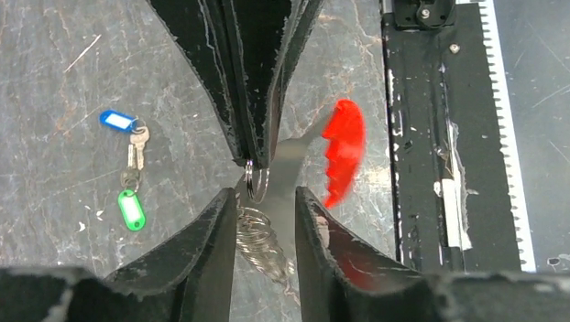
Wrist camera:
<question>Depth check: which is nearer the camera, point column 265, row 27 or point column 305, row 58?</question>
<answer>Point column 265, row 27</answer>
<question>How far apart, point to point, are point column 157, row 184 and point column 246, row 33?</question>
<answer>39.4 cm</answer>
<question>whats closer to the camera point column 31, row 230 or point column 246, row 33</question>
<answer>Point column 246, row 33</answer>
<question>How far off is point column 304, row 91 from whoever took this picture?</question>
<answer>46.8 cm</answer>
